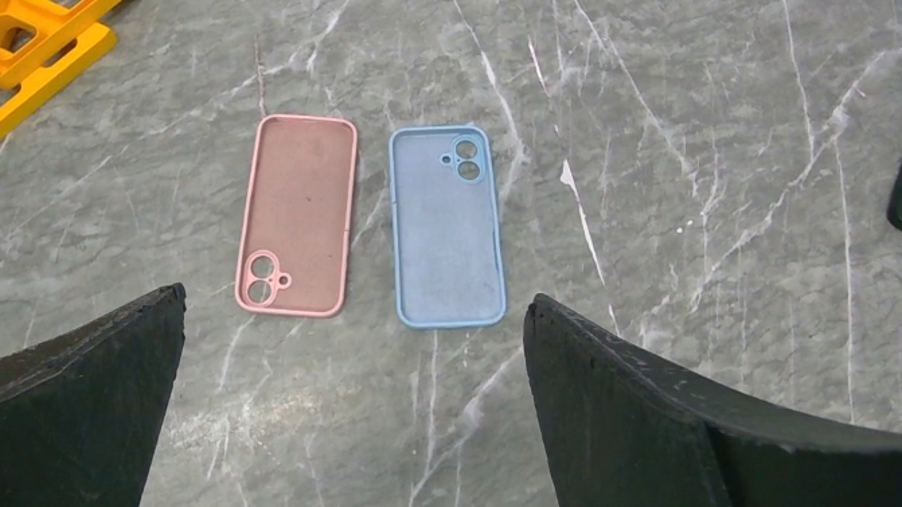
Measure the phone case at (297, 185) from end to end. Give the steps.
Actual span ≈ 15.5 cm
Edge pixels: (287, 315), (304, 115)
Apparent span = √((304 − 287)² + (315 − 115)²) = 201 px
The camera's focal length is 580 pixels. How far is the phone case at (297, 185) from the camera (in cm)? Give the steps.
Distance from the camera = focal length × actual span ÷ apparent span = 580 × 15.5 ÷ 201 = 44.7 cm
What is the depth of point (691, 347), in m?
0.40
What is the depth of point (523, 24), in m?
0.48
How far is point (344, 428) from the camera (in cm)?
38.4
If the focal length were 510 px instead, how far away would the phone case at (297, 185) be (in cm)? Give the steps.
Distance from the camera = focal length × actual span ÷ apparent span = 510 × 15.5 ÷ 201 = 39.3 cm
